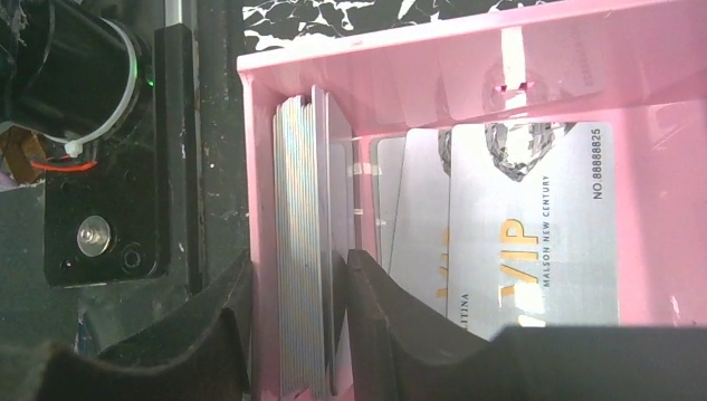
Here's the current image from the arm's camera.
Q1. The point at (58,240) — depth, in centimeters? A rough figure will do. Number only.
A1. 23

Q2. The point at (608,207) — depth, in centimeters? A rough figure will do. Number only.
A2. 17

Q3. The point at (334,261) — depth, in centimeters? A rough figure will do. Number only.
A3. 14

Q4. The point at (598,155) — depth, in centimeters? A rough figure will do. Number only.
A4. 17

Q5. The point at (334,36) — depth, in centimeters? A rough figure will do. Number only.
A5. 21

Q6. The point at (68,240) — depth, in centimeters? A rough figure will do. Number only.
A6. 23

